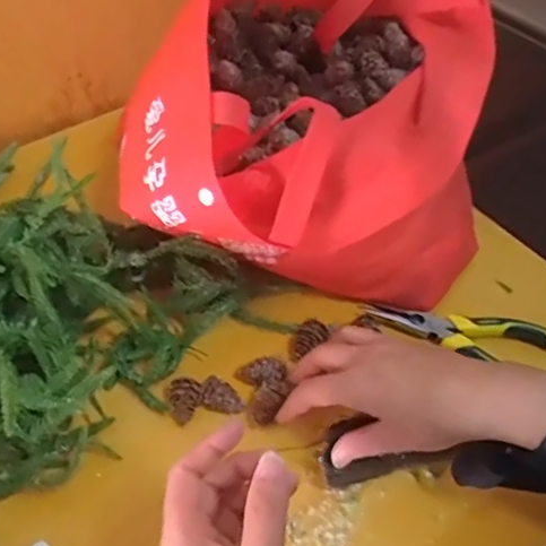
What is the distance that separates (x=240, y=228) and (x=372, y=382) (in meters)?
0.129

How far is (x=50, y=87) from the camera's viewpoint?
66.0 cm

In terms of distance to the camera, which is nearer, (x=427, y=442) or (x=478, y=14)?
(x=427, y=442)

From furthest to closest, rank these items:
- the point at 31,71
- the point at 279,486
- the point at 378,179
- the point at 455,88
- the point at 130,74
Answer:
the point at 130,74
the point at 31,71
the point at 455,88
the point at 378,179
the point at 279,486

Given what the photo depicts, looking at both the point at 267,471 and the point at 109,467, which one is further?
the point at 109,467

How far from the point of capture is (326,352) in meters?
0.448

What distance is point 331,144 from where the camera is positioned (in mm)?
427

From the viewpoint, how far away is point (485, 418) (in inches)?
15.01

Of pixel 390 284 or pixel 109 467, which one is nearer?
pixel 109 467

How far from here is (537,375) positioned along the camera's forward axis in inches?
15.11

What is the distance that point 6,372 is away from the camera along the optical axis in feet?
1.322

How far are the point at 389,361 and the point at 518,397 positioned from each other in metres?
0.075

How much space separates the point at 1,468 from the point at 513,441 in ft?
1.083

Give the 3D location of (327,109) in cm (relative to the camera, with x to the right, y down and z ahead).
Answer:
(3.6, -11.0, 42.4)

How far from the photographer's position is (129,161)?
1.597 feet

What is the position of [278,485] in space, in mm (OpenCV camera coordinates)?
(2, 100, 304)

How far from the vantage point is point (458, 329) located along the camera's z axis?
0.534m

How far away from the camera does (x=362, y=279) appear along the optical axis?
1.770ft

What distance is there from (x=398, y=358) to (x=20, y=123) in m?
0.493

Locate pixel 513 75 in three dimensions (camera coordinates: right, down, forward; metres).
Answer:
(0.315, -0.262, 0.859)

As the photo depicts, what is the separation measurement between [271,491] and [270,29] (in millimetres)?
461

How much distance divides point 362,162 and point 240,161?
0.089 metres

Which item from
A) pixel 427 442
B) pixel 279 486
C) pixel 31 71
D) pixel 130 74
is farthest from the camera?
pixel 130 74
